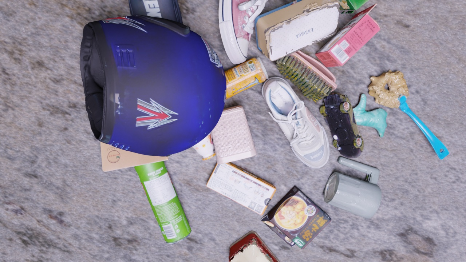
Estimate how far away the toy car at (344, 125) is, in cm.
76.2
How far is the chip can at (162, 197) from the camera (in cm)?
78.9
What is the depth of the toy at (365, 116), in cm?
77.4
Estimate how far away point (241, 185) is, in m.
0.784
